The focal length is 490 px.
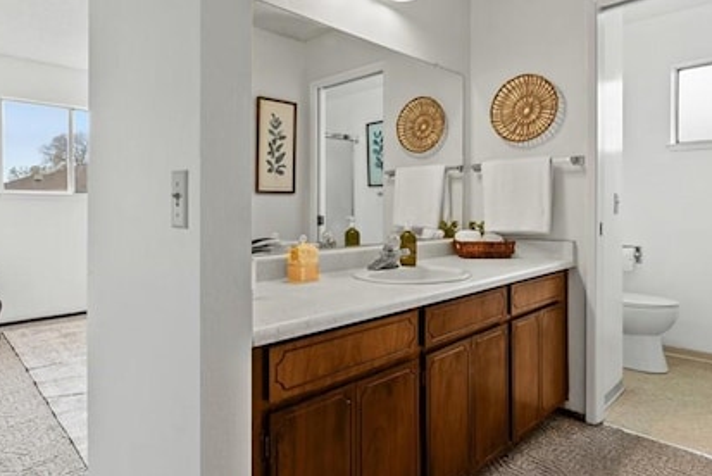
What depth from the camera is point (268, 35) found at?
1.98m

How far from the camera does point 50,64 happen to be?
4447 mm

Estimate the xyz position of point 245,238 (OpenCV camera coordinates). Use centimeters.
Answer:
(-23, 0, 100)

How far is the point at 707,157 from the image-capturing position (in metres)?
3.72

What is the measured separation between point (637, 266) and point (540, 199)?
5.86 feet

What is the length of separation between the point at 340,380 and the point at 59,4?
3351 millimetres

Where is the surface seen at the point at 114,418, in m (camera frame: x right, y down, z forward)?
(-0.65, 0.48, 1.27)

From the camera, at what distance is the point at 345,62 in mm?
2312

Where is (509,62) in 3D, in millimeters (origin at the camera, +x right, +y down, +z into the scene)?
(863, -1006, 2914)

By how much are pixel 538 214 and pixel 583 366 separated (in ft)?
2.68

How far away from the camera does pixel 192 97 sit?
0.92 meters

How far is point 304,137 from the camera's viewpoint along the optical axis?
2181 millimetres

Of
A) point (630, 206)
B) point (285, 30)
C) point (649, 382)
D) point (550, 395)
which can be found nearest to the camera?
point (285, 30)

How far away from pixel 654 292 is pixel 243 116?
12.8ft

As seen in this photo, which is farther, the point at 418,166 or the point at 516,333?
the point at 418,166

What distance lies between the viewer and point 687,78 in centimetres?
385

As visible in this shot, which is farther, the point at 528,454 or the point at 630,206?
the point at 630,206

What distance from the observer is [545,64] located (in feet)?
9.13

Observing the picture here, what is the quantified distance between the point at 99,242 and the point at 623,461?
2.31m

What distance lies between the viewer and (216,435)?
96 centimetres

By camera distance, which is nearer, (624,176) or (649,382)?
(649,382)

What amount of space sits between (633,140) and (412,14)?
7.75 feet

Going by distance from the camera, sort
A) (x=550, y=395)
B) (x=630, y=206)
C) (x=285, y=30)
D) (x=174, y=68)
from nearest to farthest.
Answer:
(x=174, y=68) < (x=285, y=30) < (x=550, y=395) < (x=630, y=206)
